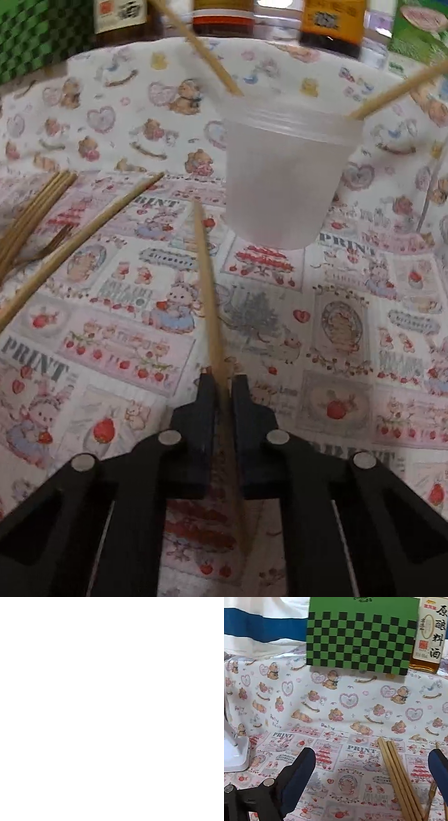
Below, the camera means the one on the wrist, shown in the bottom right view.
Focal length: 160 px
> Estimate how far from the lens the small fork at (x=427, y=812) is.
about 15 cm
> Quick one: depth of the spot at (x=346, y=654)?
about 24 cm
> Check whether the spot at (x=367, y=740) lies at a greater depth than the spot at (x=395, y=638).
yes
